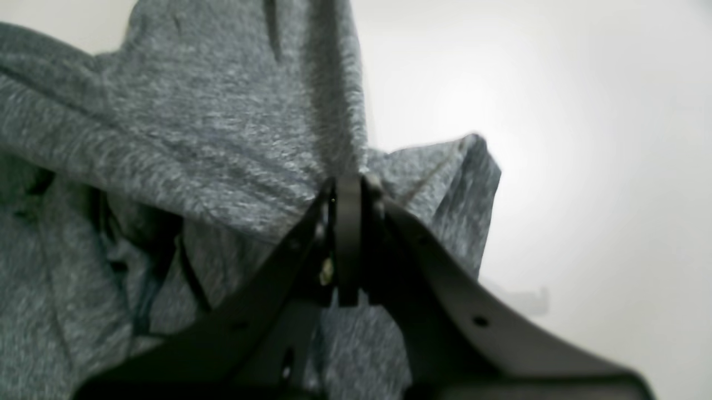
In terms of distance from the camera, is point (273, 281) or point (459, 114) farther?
point (459, 114)

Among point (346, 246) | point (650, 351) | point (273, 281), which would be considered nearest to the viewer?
point (273, 281)

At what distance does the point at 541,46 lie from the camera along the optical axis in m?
0.218

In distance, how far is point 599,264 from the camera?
7.24 inches

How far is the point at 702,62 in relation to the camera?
0.742 ft

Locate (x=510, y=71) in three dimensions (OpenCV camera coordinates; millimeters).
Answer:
(107, -91, 212)

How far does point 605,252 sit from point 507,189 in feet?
0.231

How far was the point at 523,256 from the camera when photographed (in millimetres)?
182

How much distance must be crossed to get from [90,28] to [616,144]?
1.196ft

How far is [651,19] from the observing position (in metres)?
0.234

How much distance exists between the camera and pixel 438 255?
0.246ft

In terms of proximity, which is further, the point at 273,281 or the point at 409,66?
the point at 409,66

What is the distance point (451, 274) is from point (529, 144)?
0.555 ft

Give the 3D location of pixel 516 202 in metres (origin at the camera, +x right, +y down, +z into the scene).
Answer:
(0.099, 0.001, 0.190)

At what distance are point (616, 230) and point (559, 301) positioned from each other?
0.061 m

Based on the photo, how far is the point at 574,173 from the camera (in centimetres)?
19.7

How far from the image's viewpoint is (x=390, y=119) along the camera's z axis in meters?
0.197

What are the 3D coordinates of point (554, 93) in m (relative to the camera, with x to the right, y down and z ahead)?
(0.137, -0.074, 0.210)

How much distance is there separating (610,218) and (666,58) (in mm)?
142

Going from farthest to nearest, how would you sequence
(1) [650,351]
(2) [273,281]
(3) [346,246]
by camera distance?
(1) [650,351] > (3) [346,246] > (2) [273,281]

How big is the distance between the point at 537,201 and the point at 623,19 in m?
0.172

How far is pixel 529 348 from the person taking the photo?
49 millimetres

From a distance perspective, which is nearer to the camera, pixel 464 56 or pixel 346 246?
pixel 346 246
